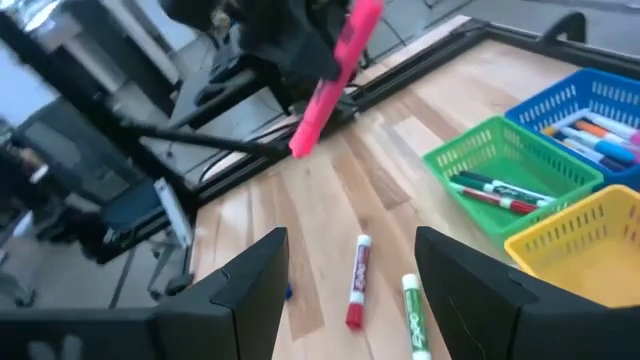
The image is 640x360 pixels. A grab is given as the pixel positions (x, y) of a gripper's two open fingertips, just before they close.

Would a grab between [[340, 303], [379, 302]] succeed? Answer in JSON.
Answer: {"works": true}

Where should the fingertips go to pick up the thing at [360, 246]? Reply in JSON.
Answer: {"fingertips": [[349, 281], [375, 280]]}

